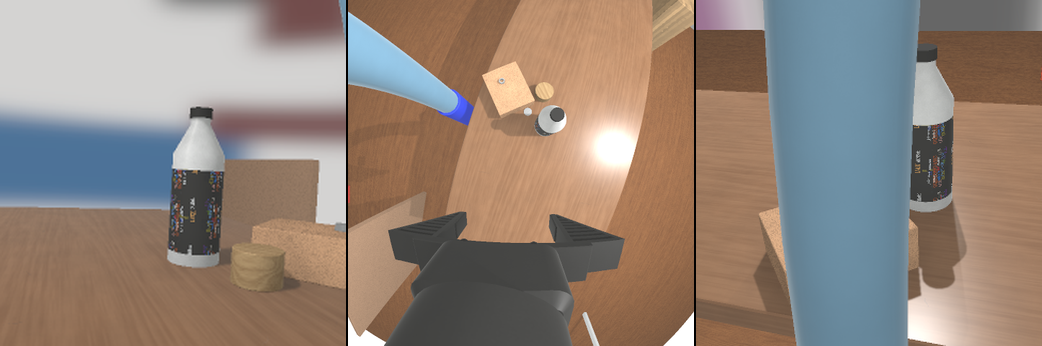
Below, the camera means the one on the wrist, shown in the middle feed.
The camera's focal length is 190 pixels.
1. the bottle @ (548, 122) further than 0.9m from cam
Nope
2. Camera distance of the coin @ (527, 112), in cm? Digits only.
56.3
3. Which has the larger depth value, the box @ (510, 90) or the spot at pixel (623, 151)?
spot at pixel (623, 151)
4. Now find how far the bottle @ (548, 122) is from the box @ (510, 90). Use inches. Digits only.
7.3
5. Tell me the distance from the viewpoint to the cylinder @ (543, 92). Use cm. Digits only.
52.0
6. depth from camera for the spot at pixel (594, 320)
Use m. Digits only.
1.767
